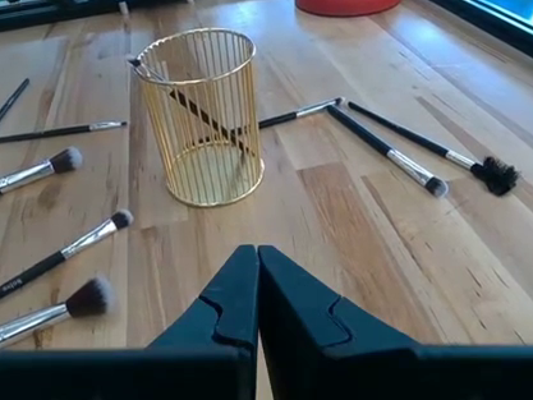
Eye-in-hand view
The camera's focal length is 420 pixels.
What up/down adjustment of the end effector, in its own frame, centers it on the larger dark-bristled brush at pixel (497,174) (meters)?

0.035 m down.

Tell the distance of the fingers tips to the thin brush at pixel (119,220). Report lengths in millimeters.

~211 mm.

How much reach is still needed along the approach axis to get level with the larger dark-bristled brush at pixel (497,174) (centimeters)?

~18.1 cm.

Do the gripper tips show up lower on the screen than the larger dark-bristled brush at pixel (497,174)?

Yes.

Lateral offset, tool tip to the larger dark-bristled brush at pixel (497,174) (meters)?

0.184 m to the right.

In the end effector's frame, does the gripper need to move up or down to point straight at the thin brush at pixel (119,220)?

Down.

